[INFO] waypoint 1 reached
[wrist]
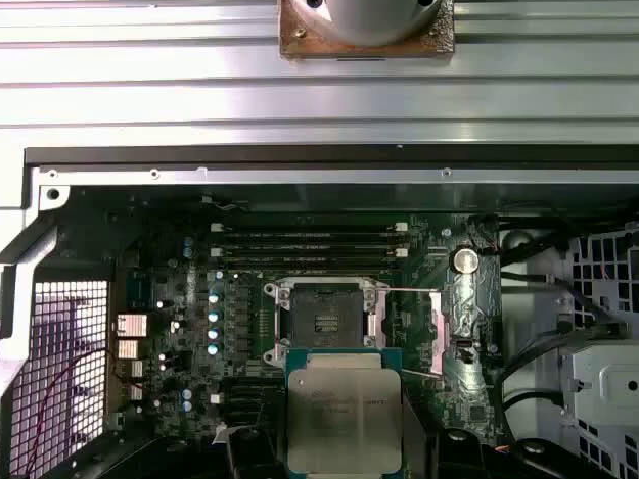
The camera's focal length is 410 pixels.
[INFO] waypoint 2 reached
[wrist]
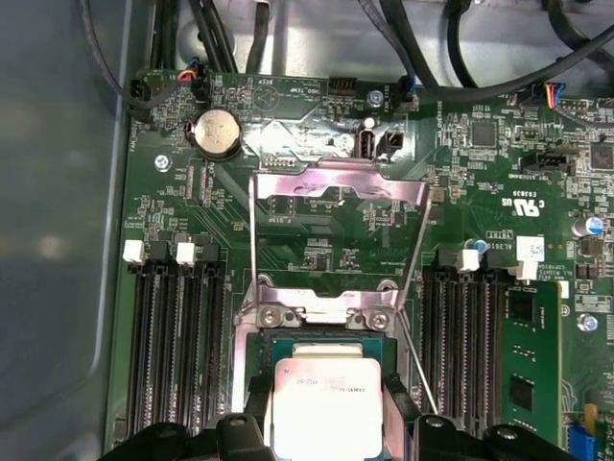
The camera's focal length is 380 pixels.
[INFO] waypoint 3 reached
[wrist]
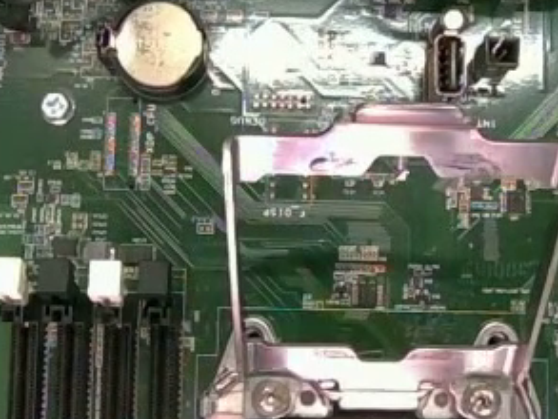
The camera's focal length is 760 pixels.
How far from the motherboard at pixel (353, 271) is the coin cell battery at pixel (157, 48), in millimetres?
67 millimetres

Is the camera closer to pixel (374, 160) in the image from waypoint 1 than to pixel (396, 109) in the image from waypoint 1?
yes

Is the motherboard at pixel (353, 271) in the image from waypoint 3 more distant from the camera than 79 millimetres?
yes

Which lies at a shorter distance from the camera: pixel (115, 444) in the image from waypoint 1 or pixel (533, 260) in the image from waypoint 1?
pixel (115, 444) in the image from waypoint 1

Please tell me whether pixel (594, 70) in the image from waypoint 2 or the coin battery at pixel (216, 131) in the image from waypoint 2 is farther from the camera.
pixel (594, 70) in the image from waypoint 2

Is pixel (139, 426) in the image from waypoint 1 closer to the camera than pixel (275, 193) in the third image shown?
no

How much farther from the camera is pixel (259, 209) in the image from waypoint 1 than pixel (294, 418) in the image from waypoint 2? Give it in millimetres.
185 millimetres

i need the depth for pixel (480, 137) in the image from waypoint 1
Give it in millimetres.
356 millimetres

